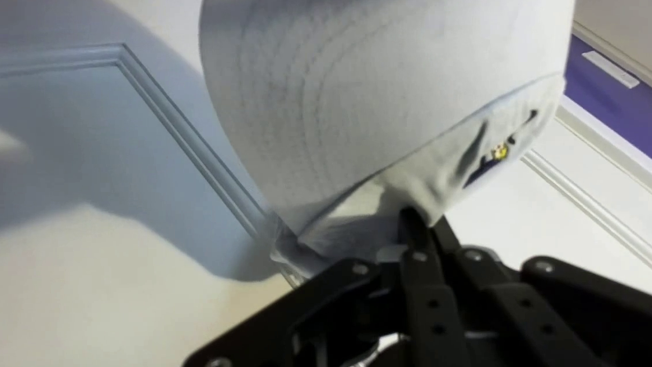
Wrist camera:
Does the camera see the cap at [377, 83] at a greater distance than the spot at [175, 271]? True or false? false
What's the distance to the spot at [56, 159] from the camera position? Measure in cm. It's about 30.9 centimeters away.
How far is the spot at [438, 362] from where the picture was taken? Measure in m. It's roughly 0.075 meters from the lens.
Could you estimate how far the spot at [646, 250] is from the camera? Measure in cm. 45.3 centimeters or so.
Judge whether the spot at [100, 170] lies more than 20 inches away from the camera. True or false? false
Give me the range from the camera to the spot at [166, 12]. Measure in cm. That's 47.3 centimeters.
